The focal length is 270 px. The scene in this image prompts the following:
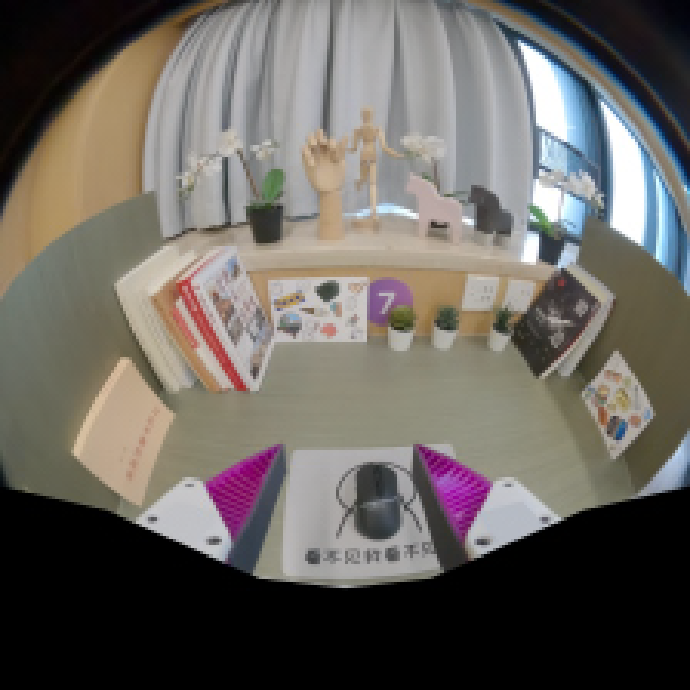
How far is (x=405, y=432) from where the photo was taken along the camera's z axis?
0.42 meters

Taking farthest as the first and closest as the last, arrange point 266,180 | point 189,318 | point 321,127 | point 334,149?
point 321,127
point 266,180
point 334,149
point 189,318

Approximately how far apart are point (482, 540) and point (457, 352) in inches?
22.16

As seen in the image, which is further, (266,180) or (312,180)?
(266,180)

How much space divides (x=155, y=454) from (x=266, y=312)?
0.38 meters

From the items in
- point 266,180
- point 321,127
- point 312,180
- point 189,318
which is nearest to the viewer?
point 189,318

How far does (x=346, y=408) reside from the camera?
0.46 metres

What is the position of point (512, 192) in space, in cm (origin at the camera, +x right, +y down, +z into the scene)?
(60.1, -54.5, 70.8)

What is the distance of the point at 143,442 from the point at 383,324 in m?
0.55

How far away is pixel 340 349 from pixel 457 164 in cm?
71.4

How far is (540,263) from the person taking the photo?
0.52 m

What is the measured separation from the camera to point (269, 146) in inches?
17.37

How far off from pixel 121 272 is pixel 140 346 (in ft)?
0.48

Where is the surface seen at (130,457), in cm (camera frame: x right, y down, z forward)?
(-34.7, 18.3, 29.6)

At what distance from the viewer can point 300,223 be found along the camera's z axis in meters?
0.70

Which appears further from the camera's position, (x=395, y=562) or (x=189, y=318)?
(x=189, y=318)

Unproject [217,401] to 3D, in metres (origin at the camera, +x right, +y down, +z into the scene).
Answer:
(-0.245, 0.110, 0.466)

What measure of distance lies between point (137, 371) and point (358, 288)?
464mm

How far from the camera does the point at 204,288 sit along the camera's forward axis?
1.197 ft

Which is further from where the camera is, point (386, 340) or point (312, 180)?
point (386, 340)

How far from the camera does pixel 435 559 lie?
248 millimetres

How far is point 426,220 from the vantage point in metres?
0.55

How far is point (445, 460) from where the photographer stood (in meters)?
0.13
